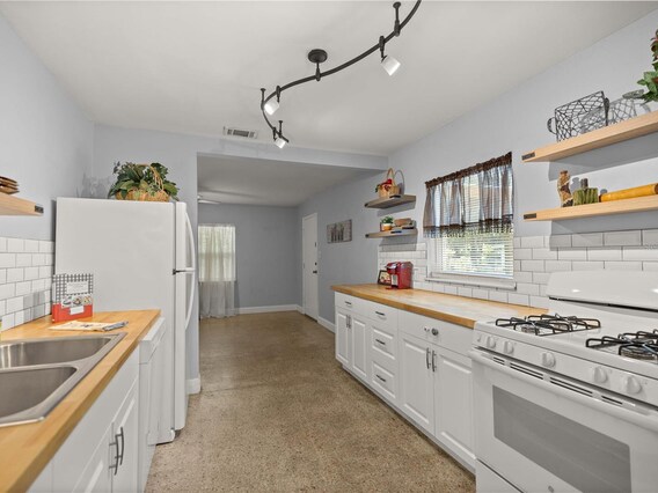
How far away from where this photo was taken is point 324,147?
3816 mm

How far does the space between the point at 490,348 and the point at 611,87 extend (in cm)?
160

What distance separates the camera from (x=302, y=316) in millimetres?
6814

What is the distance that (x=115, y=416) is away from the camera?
118 cm

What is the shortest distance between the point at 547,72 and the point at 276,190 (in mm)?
4168

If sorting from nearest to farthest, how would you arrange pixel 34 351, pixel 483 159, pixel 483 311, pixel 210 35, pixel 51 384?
pixel 51 384 < pixel 34 351 < pixel 210 35 < pixel 483 311 < pixel 483 159

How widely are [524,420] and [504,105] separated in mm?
2144

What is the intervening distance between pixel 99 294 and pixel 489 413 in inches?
93.7

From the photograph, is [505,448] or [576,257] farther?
[576,257]

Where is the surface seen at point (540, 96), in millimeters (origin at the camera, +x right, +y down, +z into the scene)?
(1391, -992, 2341)

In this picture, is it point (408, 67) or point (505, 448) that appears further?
point (408, 67)

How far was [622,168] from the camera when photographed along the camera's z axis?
75.0 inches

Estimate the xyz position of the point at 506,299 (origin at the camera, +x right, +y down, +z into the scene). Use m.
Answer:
(1.27, 0.38, 2.53)

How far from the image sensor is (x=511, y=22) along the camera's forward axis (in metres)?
1.83

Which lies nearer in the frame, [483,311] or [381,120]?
[483,311]

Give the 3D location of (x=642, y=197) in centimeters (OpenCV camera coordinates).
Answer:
(143, -23, 165)

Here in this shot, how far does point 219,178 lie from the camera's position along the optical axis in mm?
4865

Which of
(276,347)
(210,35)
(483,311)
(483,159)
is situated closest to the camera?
(210,35)

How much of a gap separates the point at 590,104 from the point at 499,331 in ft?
4.72

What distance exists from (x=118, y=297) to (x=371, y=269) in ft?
9.73

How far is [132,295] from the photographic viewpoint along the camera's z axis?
2240 millimetres

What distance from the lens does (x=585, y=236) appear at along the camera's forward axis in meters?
2.04

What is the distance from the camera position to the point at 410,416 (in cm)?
248
